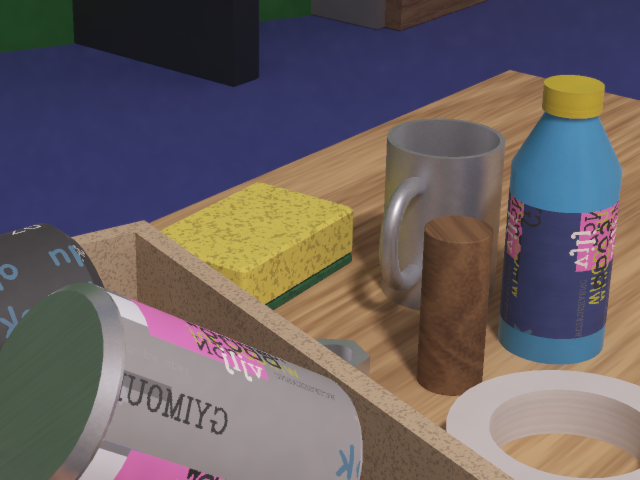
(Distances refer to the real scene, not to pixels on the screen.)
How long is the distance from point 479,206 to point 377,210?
16.1 cm

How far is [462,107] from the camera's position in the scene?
3.782 ft

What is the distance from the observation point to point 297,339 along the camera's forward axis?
633mm

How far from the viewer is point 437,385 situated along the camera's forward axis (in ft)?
2.432

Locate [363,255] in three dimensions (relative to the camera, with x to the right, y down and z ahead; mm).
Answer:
(26, 9, 895)

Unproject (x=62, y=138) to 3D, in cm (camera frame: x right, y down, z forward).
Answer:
(-49.1, -19.3, 284.0)

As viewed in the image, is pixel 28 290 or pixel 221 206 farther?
pixel 221 206

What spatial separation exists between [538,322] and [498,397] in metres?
0.085

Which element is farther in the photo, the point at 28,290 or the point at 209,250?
the point at 209,250

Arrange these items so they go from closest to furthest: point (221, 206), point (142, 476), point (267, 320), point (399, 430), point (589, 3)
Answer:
point (142, 476)
point (399, 430)
point (267, 320)
point (221, 206)
point (589, 3)

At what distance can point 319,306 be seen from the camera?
2.726 feet

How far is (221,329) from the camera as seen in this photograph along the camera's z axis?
67.9 cm

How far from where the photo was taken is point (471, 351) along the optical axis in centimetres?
73.4

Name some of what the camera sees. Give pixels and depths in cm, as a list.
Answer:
- cylinder [454,304]: 72.1 cm
- sponge [269,240]: 82.5 cm

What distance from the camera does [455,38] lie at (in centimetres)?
352.3

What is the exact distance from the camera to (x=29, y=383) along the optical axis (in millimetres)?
466

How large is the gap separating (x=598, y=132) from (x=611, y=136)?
0.366 m
